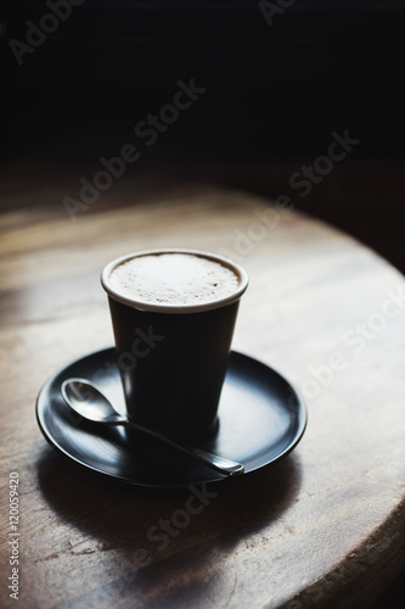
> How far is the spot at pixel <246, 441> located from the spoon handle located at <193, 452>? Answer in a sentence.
The 3D distance between the spot at pixel <246, 441> and the spoon handle located at <193, 452> comes to 0.042 meters.
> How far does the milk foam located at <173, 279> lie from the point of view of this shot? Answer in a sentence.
Measured from the camera, the milk foam located at <173, 279> is 0.552 meters away.
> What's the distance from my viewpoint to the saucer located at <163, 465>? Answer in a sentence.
Measured from the camera, the saucer located at <163, 465> is 0.523 meters away.
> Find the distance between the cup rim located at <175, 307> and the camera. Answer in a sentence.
The image puts the cup rim located at <175, 307> at a depth of 0.515 meters.
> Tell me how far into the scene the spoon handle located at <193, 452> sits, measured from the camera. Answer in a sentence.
In camera coordinates, the spoon handle located at <193, 452> has a depth of 0.516 meters.
